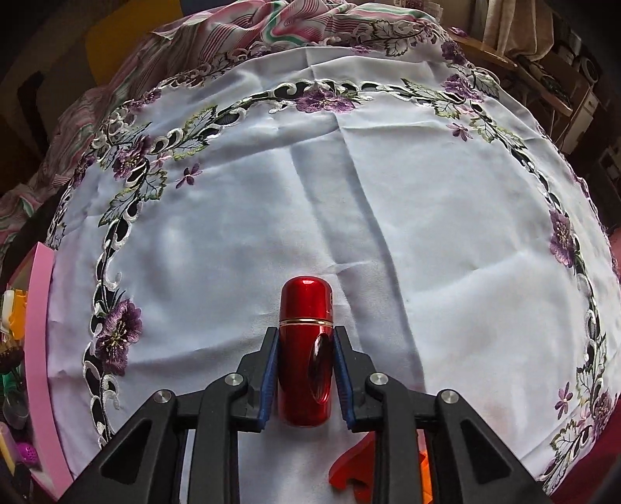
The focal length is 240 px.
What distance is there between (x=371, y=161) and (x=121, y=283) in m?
0.22

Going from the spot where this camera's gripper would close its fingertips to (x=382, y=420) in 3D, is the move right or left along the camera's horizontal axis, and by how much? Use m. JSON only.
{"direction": "right", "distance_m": 0.023}

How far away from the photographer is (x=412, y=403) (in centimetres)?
6.7

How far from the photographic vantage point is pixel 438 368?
107 mm

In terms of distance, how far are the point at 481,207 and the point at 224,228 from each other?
0.632ft

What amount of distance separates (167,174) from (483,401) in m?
0.30

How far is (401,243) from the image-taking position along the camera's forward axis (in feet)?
0.45

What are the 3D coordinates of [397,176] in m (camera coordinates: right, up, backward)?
(0.068, 0.069, -0.156)

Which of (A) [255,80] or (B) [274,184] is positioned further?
(A) [255,80]

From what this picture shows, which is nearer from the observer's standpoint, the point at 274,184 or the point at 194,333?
the point at 194,333

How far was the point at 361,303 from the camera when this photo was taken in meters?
0.13

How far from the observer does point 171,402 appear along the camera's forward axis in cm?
6.2

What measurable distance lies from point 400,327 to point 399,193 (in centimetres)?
9.2

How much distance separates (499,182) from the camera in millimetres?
150

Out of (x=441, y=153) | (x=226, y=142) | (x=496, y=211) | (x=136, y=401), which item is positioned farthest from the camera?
(x=226, y=142)

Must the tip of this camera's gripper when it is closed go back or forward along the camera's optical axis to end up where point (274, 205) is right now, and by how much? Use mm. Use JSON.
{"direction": "forward", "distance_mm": 28}

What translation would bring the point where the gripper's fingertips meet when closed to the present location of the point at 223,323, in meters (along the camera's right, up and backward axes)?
(-0.048, 0.006, -0.001)

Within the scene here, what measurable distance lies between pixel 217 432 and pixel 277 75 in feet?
1.11

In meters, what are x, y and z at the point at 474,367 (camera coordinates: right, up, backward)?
(0.098, -0.056, -0.104)

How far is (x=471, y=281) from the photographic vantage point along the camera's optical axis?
124 mm

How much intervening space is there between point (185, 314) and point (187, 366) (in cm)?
3.3

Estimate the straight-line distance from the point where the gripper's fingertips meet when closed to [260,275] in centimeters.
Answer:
4.5

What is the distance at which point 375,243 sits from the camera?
13.8 centimetres

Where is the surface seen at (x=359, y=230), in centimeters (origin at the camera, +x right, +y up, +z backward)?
(3.4, 2.5, -14.3)

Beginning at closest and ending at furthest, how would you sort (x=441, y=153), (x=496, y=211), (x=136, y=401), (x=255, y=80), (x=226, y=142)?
(x=136, y=401), (x=496, y=211), (x=441, y=153), (x=226, y=142), (x=255, y=80)

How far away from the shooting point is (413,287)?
0.13 metres

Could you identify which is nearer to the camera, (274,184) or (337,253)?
(337,253)
